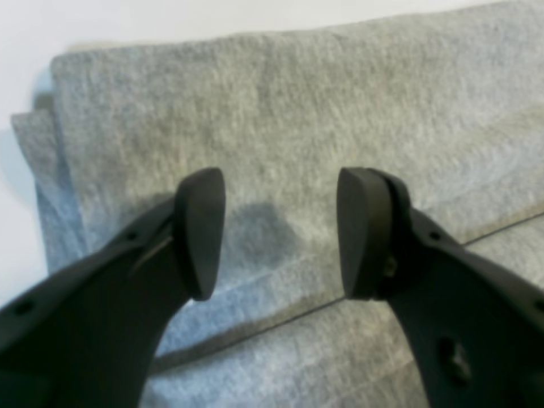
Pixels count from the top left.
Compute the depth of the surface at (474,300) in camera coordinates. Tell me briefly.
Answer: Approximately 61 mm.
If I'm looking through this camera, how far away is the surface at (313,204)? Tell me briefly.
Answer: Roughly 140 mm.
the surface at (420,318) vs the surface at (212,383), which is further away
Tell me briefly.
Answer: The surface at (212,383) is further away.
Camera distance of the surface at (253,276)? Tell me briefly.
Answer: The surface at (253,276) sits about 132 mm away.
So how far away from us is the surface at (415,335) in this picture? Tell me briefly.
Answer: I'd estimate 79 mm.
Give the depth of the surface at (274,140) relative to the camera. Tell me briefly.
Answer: I'd say 137 mm.
